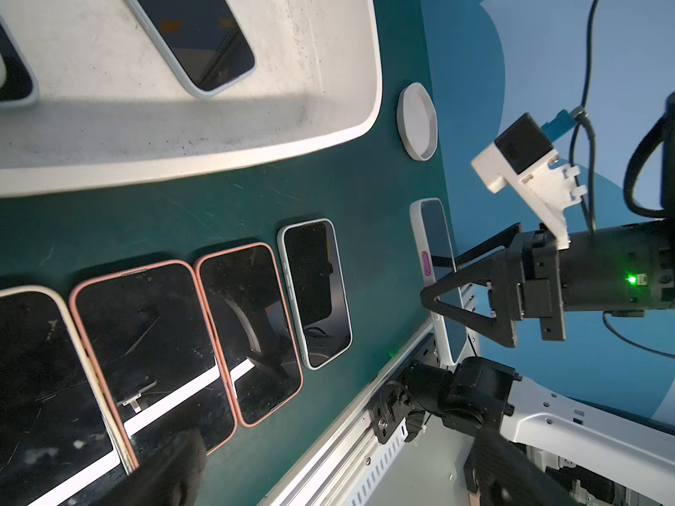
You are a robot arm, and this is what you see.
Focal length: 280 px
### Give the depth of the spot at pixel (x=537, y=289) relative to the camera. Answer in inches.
7.6 in or so.

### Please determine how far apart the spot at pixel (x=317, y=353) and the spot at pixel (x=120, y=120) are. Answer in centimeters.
It comes to 25.4 cm.

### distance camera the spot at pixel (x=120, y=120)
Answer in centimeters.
Approximately 19.7 cm.

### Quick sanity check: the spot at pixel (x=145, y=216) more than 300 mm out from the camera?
no

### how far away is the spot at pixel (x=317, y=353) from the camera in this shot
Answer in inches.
12.3 in from the camera.

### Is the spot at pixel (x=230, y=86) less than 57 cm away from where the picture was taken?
yes

